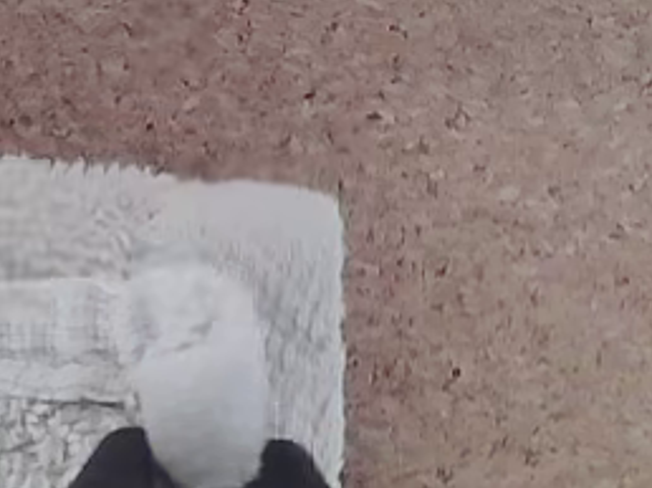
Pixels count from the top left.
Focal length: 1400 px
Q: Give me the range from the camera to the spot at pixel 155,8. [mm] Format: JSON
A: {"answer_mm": 154}
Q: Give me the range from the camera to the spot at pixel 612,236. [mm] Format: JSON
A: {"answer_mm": 158}
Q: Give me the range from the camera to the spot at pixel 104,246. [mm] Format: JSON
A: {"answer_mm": 133}
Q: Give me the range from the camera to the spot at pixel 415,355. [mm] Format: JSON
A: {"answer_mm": 154}
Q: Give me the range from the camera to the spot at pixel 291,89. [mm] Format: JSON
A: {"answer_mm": 155}
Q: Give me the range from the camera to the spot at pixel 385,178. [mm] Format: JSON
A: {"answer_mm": 155}
